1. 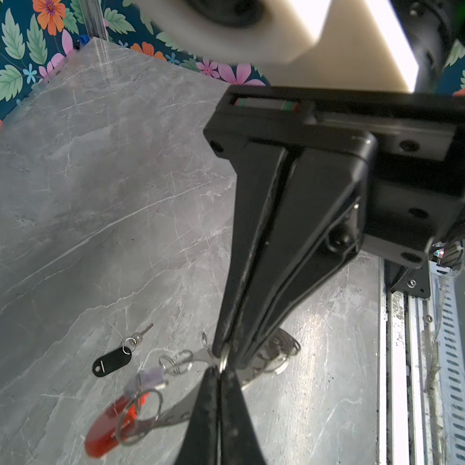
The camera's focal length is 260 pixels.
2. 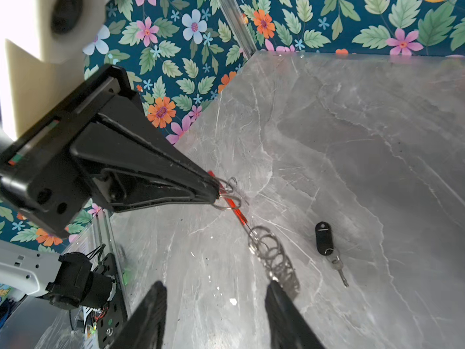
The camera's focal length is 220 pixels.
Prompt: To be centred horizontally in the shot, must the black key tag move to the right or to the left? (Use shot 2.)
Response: left

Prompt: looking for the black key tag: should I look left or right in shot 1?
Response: left

